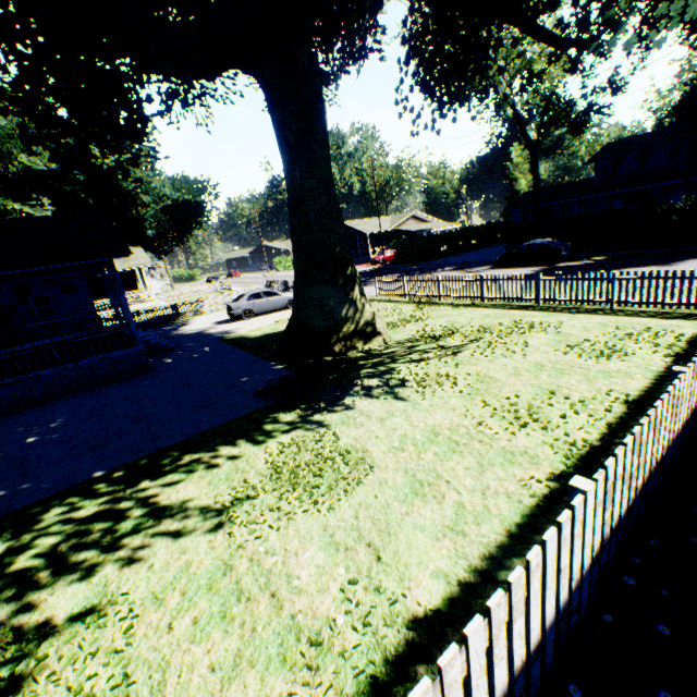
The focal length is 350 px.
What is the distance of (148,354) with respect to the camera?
1689 cm

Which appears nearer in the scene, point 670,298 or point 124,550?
point 124,550

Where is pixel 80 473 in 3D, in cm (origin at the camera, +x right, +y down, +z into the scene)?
(-555, 258, 720)

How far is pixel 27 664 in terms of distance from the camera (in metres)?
3.64

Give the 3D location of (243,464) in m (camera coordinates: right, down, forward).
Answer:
(-1.98, 2.19, 6.58)

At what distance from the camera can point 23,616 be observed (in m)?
4.20

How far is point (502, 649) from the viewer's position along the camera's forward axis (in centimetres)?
224

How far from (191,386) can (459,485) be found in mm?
9246

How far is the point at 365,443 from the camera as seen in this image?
260 inches

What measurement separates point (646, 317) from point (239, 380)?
13.0m

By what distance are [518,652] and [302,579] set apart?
2.48 m

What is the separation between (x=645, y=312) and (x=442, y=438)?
9864 mm

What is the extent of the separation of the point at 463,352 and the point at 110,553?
9.22 metres

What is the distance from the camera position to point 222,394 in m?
10.2

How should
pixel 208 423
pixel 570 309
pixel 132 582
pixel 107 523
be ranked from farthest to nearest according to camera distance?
pixel 570 309 → pixel 208 423 → pixel 107 523 → pixel 132 582

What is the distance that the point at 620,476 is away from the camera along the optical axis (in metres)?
3.27

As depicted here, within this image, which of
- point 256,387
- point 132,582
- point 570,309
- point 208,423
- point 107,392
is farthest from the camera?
point 570,309

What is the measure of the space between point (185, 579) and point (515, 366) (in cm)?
815

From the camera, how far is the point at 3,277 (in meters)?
14.5

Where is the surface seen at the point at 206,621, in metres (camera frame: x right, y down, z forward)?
(-1.55, 2.97, 3.79)

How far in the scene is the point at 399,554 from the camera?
421 cm

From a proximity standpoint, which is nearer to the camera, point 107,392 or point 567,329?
point 567,329

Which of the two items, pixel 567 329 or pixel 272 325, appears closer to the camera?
pixel 567 329
